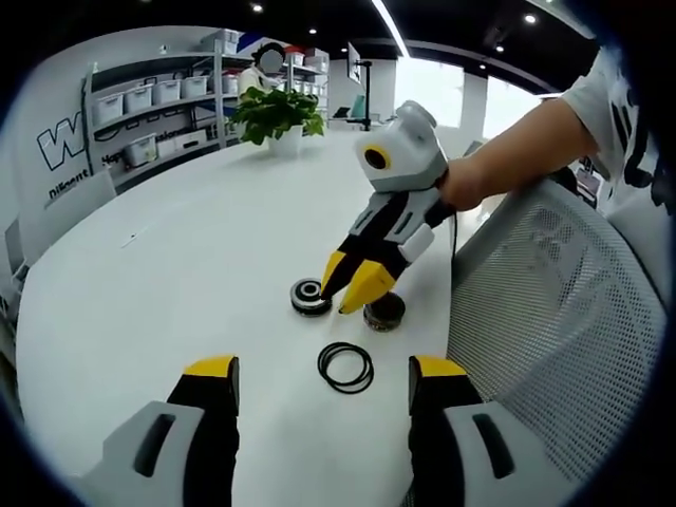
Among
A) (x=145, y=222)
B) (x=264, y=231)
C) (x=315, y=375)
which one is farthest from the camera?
(x=145, y=222)

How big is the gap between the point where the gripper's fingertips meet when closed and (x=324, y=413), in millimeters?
76

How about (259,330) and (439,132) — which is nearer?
(259,330)

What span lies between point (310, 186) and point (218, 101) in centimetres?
219.0

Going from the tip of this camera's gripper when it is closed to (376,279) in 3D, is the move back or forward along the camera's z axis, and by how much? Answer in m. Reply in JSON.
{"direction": "forward", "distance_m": 0.059}

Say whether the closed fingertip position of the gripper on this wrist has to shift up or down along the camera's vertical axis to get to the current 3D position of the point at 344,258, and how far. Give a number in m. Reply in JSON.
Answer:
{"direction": "up", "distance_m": 0.058}

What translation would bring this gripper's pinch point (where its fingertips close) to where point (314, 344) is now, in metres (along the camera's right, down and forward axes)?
(-0.024, 0.024, 0.086)

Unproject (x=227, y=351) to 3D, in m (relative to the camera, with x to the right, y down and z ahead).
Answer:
(-0.105, 0.091, 0.187)

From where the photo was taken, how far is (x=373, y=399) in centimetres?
16.0

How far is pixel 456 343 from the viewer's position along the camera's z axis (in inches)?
8.41

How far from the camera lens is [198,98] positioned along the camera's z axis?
57.63 inches

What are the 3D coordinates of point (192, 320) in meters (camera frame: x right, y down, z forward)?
(-0.161, 0.071, 0.209)

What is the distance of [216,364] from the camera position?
0.088 meters

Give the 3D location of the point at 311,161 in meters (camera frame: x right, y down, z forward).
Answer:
(-0.087, -0.345, 0.742)

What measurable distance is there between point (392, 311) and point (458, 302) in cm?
12.0

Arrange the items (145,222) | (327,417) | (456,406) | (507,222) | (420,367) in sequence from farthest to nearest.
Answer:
(145,222) → (507,222) → (327,417) → (420,367) → (456,406)

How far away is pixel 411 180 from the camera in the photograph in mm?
183

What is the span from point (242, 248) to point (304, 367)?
0.208 metres

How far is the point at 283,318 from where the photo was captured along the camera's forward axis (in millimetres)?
224

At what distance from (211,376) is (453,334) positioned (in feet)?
0.819

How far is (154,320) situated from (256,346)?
14.3 cm

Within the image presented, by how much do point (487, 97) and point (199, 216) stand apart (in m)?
5.760

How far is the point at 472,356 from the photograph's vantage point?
0.183m

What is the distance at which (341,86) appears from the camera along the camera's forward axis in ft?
13.030

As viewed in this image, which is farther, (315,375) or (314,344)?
(314,344)

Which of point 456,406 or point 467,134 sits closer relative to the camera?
point 456,406

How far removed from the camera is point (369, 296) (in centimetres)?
17.8
